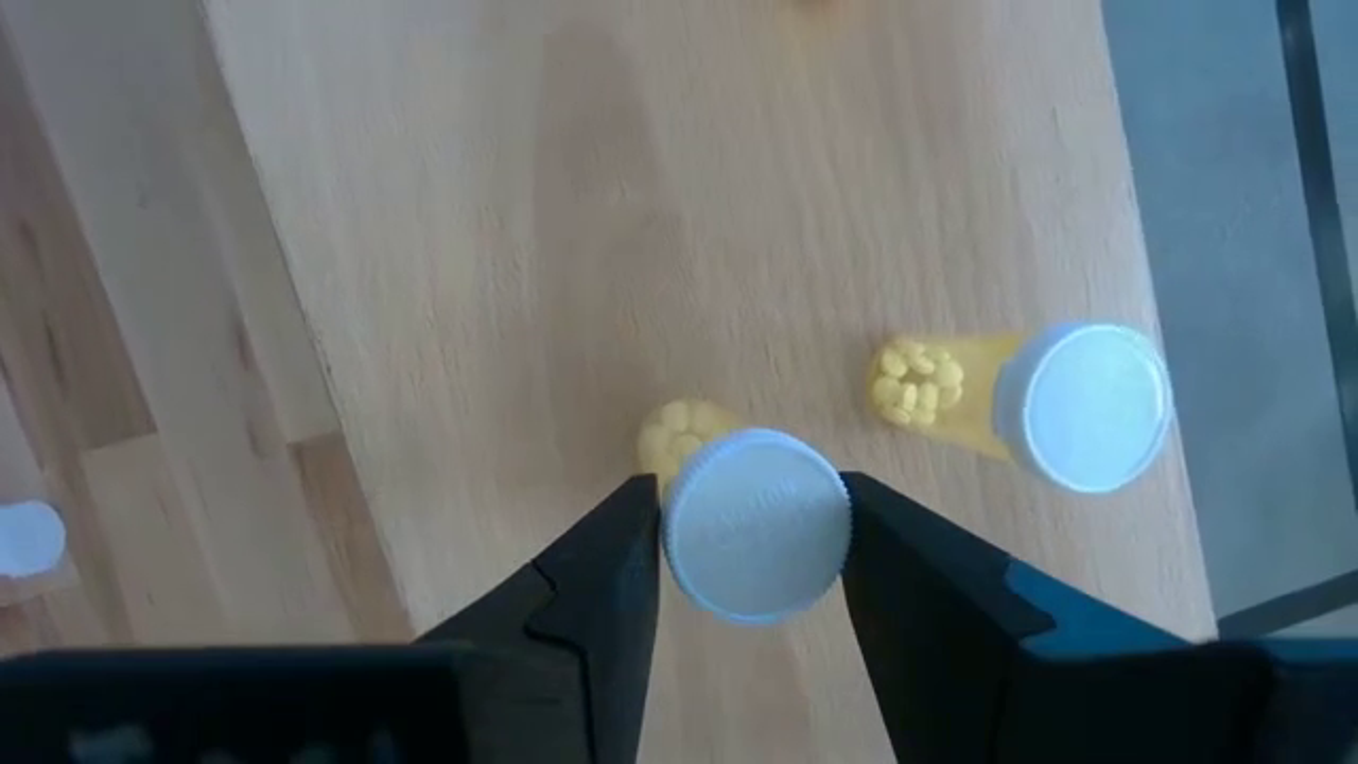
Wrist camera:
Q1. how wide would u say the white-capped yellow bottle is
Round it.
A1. about 3 centimetres

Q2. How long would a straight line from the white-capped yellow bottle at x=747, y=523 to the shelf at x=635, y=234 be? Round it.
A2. about 8 centimetres

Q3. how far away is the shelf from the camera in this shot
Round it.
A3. about 15 centimetres

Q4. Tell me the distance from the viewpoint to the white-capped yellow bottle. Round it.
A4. about 10 centimetres

